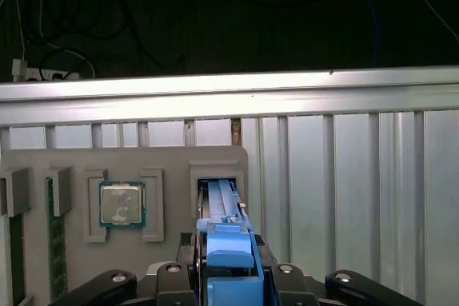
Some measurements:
| width of the processor chip at 121,204 | 3.6 centimeters. |
| range to the processor chip at 121,204 | 25.1 centimeters. |
| deeper of the grey holder plate at 167,160 and the disk at 223,204 | The grey holder plate. |
